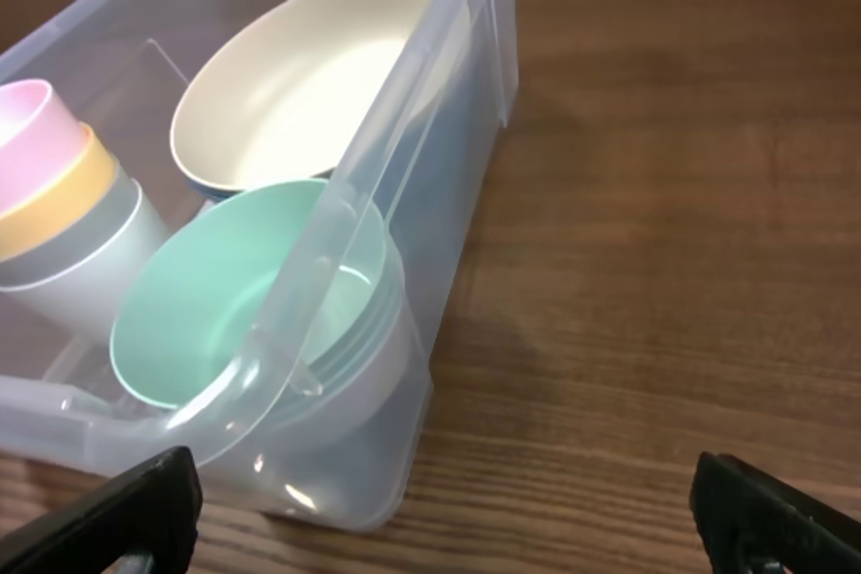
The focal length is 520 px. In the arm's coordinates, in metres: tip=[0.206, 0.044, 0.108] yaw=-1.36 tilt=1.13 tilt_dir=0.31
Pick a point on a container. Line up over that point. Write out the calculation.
Container: at (133, 66)
Spot straight below the gripper: below the image
Error right in the image ≈ -0.239 m
Error up in the image ≈ 0.308 m
Image right, in the arm's axes = (cos(yaw), sin(yaw)) = (cos(-1.36), sin(-1.36)) = (0.209, -0.978)
Image up, in the arm's axes = (-sin(yaw), cos(yaw)) = (0.978, 0.209)
Move = error right × image right + error up × image up = -0.239 × (0.209, -0.978) + 0.308 × (0.978, 0.209) = (0.251, 0.298) m
Target = tip + move = (0.206, 0.044) + (0.251, 0.298) = (0.457, 0.342) m
Length of the move = √(0.251² + 0.298²) = 0.390 m
Lined up already (within 0.02 m)? 0.390 ≥ 0.02, so no
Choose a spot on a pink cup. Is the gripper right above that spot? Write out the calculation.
Pink cup: at (19, 133)
Spot straight below the gripper: below the image
Error right in the image ≈ -0.162 m
Error up in the image ≈ 0.130 m
Image right, in the arm's axes = (cos(yaw), sin(yaw)) = (cos(-1.36), sin(-1.36)) = (0.209, -0.978)
Image up, in the arm's axes = (-sin(yaw), cos(yaw)) = (0.978, 0.209)
Move = error right × image right + error up × image up = -0.162 × (0.209, -0.978) + 0.130 × (0.978, 0.209) = (0.093, 0.186) m
Target = tip + move = (0.206, 0.044) + (0.093, 0.186) = (0.299, 0.230) m
Length of the move = √(0.093² + 0.186²) = 0.208 m
Lined up (within 0.02 m)? 0.208 ≥ 0.02, so no
